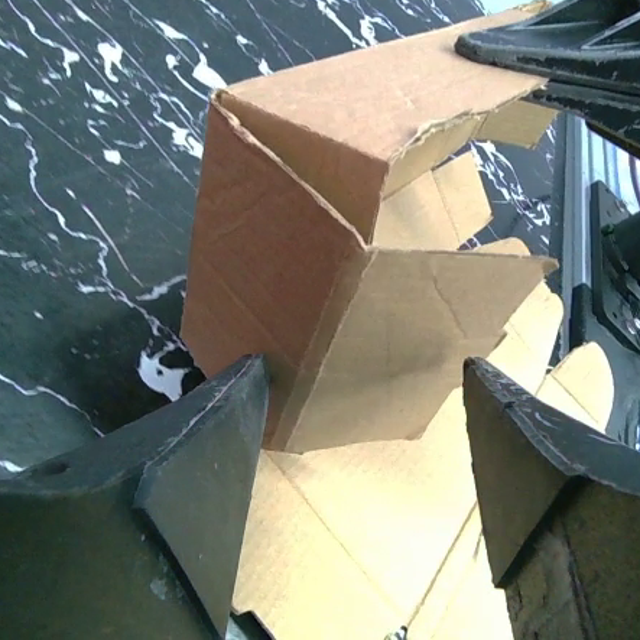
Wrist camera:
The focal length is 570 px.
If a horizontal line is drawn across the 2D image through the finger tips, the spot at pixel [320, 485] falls below it.
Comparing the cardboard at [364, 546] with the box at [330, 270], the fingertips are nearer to the box.
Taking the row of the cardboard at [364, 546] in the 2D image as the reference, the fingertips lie above it.
